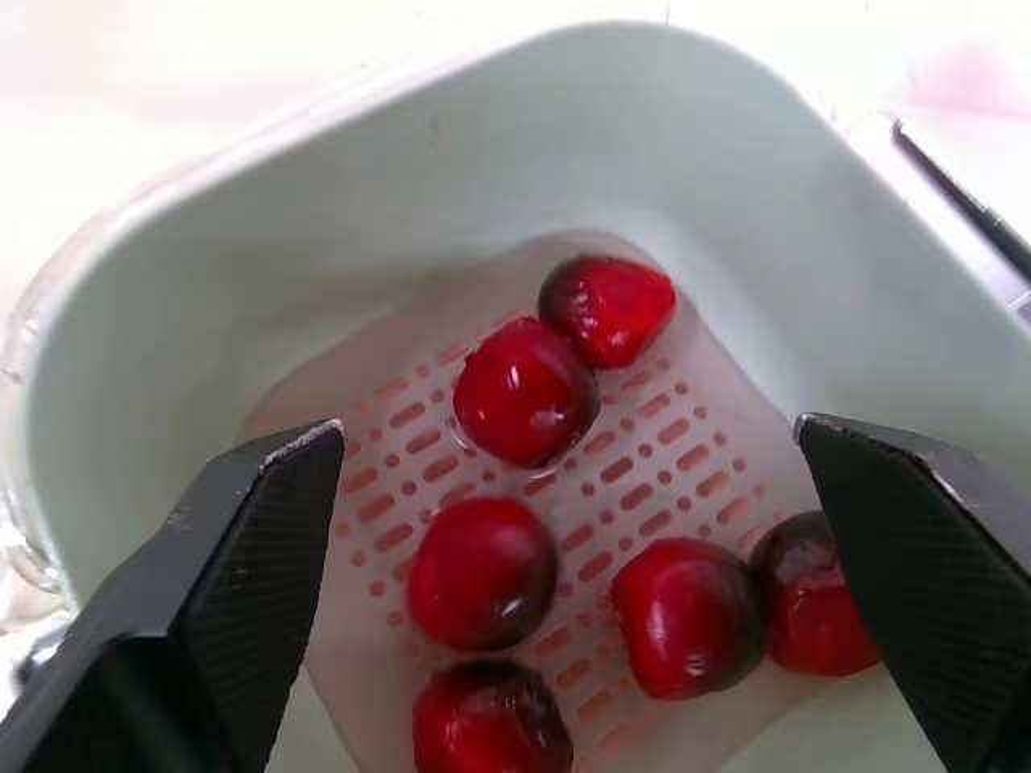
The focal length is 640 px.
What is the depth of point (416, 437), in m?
0.149
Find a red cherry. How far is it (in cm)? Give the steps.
Location: (685, 599)
Edges: (668, 539), (711, 691)
Apparent size = √((711 − 668)² + (691 − 539)²) = 158 px
Physical size ≈ 3.0 cm
Depth = focal length × physical size ÷ apparent size = 640 × 3.0 ÷ 158 = 12.2 cm
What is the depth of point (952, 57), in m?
0.217
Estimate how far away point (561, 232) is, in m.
0.161
